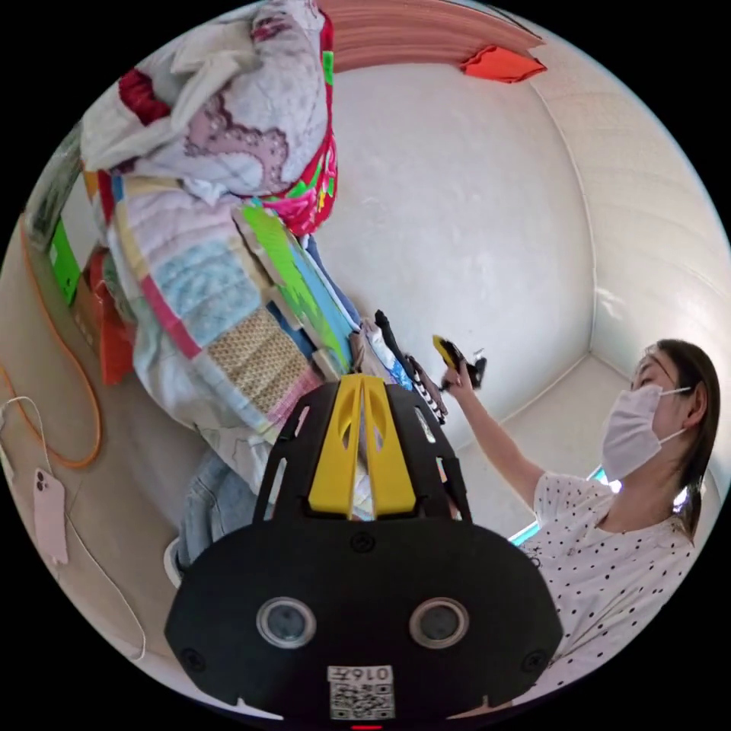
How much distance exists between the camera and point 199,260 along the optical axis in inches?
6.37

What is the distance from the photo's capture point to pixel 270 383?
0.793ft

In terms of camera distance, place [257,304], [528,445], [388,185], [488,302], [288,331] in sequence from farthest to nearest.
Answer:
[528,445] → [488,302] → [388,185] → [288,331] → [257,304]

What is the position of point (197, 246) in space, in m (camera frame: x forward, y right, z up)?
(0.156, -0.179, 0.132)

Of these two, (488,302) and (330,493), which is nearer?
(330,493)

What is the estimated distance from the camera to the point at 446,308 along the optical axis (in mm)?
1447

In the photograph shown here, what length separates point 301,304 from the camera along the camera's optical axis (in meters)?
0.29

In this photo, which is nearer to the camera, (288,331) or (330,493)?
(330,493)

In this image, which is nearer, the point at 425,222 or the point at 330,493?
the point at 330,493

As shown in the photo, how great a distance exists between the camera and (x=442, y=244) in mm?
1191

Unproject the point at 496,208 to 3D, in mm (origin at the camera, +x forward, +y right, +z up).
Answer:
(1069, 892, 1148)

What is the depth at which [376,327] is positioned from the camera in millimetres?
1060

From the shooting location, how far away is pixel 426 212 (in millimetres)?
1067

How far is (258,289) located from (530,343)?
234.0cm

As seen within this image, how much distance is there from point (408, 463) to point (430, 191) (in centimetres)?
149.9

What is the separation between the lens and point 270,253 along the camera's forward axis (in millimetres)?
250

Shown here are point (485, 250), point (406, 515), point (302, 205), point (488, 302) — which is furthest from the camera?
point (488, 302)

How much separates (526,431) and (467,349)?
136.1 cm

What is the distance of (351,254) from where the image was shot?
115.6 centimetres

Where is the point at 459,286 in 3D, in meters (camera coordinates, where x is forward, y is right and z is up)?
(1.374, 0.644, 0.613)

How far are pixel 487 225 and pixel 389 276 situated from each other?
2.677 feet

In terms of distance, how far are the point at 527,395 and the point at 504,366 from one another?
77.1cm

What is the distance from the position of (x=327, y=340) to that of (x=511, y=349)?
2.02 meters
